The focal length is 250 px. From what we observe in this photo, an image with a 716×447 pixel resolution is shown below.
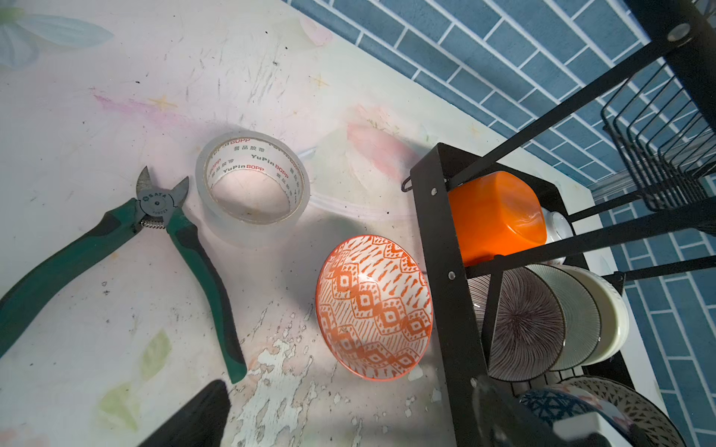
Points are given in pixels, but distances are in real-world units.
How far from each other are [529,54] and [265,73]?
0.459 metres

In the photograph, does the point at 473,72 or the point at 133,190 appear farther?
the point at 473,72

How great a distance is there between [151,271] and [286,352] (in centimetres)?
12.7

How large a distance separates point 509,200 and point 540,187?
22.2 centimetres

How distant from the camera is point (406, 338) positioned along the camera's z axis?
0.241 metres

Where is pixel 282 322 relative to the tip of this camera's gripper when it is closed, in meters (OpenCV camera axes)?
(-0.060, 0.017, 0.139)

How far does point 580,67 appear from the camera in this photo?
0.457 metres

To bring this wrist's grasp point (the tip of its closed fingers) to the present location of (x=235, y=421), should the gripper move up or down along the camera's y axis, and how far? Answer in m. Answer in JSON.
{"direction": "down", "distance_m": 0.077}

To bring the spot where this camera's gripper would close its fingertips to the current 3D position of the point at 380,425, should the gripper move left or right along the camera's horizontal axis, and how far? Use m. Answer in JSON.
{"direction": "right", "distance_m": 0.032}

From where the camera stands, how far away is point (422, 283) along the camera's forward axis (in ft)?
0.815

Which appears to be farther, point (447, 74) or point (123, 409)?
point (447, 74)

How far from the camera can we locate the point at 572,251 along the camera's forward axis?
179mm

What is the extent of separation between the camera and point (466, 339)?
242 mm

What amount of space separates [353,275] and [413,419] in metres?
0.152

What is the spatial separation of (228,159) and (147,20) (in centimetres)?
18.6

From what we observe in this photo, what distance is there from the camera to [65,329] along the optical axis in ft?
0.562

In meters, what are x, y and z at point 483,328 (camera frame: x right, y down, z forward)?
(0.126, 0.073, 0.233)

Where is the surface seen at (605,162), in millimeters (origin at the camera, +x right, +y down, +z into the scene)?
(664, -200, 649)

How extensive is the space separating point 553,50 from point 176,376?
2.232 ft

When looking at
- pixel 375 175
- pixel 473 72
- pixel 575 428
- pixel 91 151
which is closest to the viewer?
pixel 575 428

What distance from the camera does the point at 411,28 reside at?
0.424m

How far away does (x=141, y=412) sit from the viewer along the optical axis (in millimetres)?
174

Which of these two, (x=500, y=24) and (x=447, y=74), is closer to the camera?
(x=500, y=24)

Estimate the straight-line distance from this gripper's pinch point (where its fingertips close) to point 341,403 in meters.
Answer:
0.165

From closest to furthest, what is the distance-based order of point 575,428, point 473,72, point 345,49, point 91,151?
point 575,428 → point 91,151 → point 345,49 → point 473,72

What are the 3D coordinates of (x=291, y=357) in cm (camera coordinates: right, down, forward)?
(-5.1, 9.5, 22.7)

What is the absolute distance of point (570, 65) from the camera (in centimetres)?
45.5
